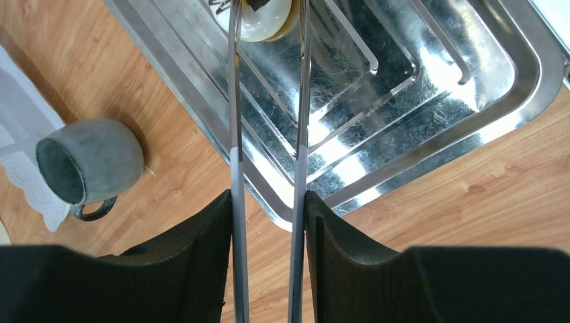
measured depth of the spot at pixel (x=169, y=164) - 0.361 meters
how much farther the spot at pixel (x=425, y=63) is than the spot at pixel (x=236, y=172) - 0.062 meters
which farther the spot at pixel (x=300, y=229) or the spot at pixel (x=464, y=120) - the spot at pixel (x=464, y=120)
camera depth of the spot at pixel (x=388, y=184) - 0.242 meters
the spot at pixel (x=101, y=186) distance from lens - 0.313 meters
